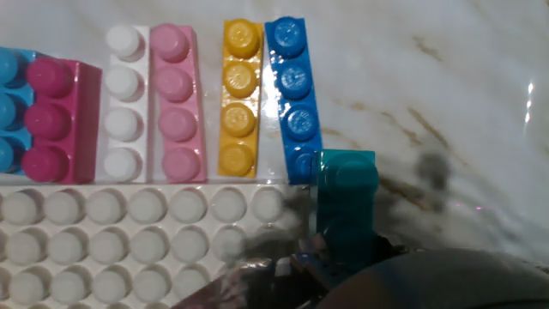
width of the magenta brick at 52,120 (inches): 2.2
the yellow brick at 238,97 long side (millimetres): 119
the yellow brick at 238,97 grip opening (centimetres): 3.1
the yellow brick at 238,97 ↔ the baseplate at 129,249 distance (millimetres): 150
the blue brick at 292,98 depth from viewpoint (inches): 11.4
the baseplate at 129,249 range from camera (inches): 12.3
